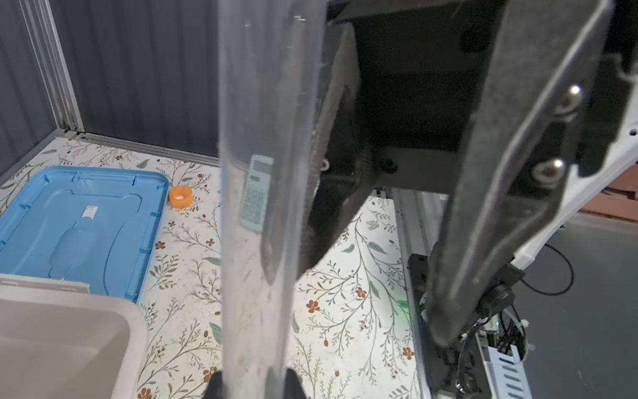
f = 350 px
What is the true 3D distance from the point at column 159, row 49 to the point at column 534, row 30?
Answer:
approximately 68.0 centimeters
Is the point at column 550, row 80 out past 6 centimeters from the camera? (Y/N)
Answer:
Y
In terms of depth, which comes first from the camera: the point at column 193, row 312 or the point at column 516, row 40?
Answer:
the point at column 516, row 40
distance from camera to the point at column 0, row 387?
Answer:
approximately 31.0 centimeters
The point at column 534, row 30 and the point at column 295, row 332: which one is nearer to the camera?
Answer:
the point at column 534, row 30
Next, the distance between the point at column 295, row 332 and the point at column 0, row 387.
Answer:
approximately 33.4 centimeters
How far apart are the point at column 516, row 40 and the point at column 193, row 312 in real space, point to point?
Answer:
approximately 45.7 centimeters
